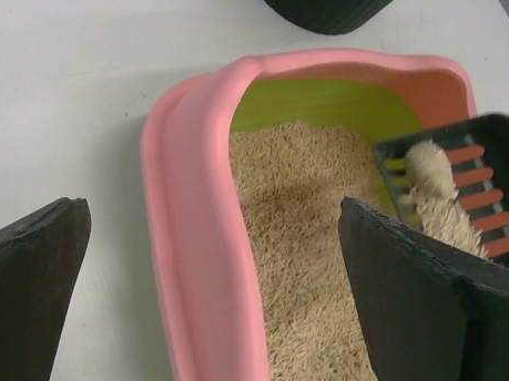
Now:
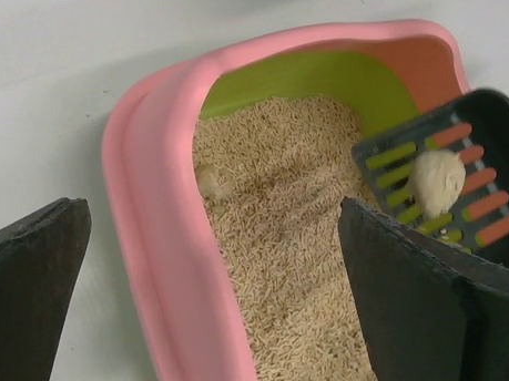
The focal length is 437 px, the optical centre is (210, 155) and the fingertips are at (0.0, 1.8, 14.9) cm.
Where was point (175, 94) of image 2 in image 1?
[217, 85]
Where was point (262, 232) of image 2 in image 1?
[275, 240]
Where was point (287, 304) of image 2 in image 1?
[293, 310]
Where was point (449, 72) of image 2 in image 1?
[461, 104]
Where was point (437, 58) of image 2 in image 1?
[451, 92]
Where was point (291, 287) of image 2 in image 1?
[298, 295]
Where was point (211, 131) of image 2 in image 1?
[236, 143]
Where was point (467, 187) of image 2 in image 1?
[473, 204]
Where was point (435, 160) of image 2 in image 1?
[443, 171]
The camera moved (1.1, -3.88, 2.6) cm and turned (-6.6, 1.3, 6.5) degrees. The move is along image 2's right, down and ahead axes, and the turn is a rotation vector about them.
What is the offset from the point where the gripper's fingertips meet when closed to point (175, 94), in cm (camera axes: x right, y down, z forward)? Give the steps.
In image 1: (217, 85)
Lens distortion: small
With the camera's turn undone = (217, 85) rotated by (6.6, -1.3, -6.5) degrees = (196, 32)
Shift in y = 32 − 94 = -62 px
Pixels from centre = 32 − 155 = -123 px
Depth = (focal length × move down − pixels from centre × move ahead) / shift = (437 × (-3.88) − (-123) × 2.6) / (-62) = (-1695.56 − (-319.8)) / (-62) = -1375.76 / (-62) = 22.2 cm
Right of the camera = (x − centre x) × depth / focal length = (175 − 210) × 22.2 / 437 = -1.8 cm
Down from the camera = (y − centre y) × depth / focal length = (94 − 155) × 22.2 / 437 = -3.1 cm
Offset = (right, down, depth) − fingertips = (-1.8, -3.1, 22.2) − (0.0, 1.8, 14.9) = (-1.8, -4.9, 7.3) cm
Would closing now pinch that exact spot? no
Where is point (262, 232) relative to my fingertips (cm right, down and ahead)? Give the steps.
In image 1: (275, 240)
Lens distortion: small
With the camera's turn undone = (275, 240) rotated by (6.6, -1.3, -6.5) degrees = (270, 181)
Shift in y = 181 − 232 = -51 px
Pixels from centre = 181 − 155 = 26 px
Depth = (focal length × move down − pixels from centre × move ahead) / shift = (437 × (-3.88) − 26 × 2.6) / (-51) = (-1695.56 − 67.6) / (-51) = -1763.16 / (-51) = 34.6 cm
Right of the camera = (x − centre x) × depth / focal length = (262 − 210) × 34.6 / 437 = 4.1 cm
Down from the camera = (y − centre y) × depth / focal length = (232 − 155) × 34.6 / 437 = 6.1 cm
Offset = (right, down, depth) − fingertips = (4.1, 6.1, 34.6) − (0.0, 1.8, 14.9) = (4.1, 4.3, 19.7) cm
Would closing now pinch that exact spot? no
